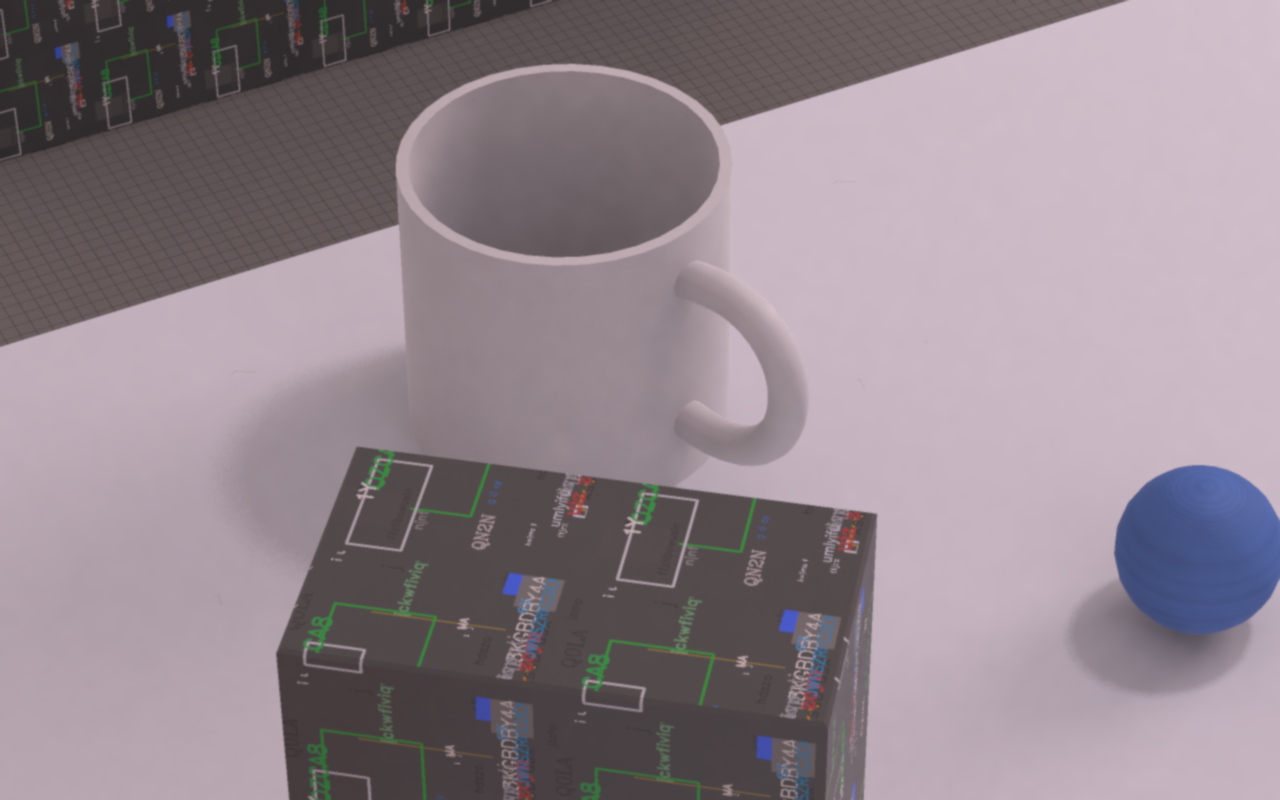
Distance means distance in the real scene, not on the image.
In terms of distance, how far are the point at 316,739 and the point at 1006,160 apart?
1.357 ft

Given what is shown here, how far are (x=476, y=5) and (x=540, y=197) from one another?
1.703 meters

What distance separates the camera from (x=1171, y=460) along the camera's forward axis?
96.8 cm

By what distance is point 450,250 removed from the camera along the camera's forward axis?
0.914 meters

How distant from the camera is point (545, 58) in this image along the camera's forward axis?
265.8 centimetres

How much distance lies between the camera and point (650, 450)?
948 millimetres

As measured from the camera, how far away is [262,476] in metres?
0.965

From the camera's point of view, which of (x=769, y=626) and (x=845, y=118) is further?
(x=845, y=118)

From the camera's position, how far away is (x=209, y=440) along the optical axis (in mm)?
975

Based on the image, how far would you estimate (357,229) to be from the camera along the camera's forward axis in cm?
251.2

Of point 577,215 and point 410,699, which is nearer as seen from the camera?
point 410,699

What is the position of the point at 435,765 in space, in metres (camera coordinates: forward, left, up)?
(0.703, 0.037, -0.066)

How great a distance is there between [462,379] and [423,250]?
35 mm

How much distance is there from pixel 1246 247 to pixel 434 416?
9.09 inches

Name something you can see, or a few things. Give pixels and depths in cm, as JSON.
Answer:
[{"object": "mug", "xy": [586, 324], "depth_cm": 91.6}]

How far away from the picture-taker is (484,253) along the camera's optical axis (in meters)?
0.908

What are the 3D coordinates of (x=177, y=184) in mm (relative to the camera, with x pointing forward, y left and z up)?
(2549, 304, 142)

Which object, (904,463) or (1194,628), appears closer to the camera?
(1194,628)
